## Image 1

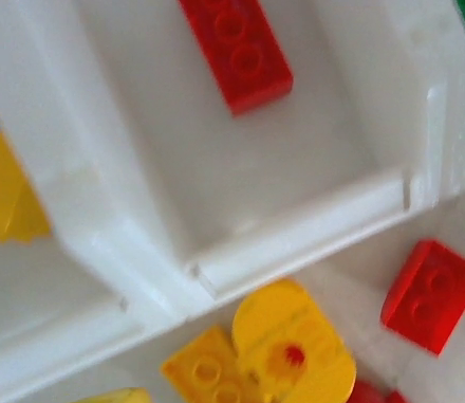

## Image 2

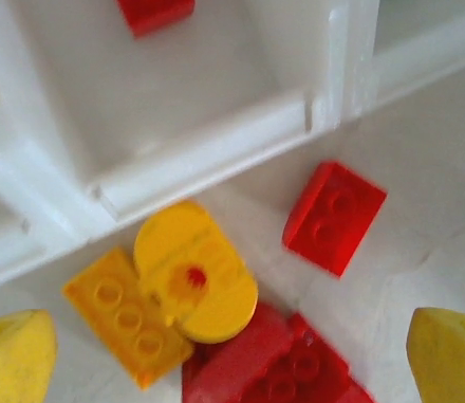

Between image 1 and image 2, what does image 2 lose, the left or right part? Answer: left
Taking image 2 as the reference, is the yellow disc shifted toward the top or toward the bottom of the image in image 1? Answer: toward the bottom
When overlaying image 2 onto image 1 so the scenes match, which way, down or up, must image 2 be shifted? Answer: down
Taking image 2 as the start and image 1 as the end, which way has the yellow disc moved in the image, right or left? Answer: right
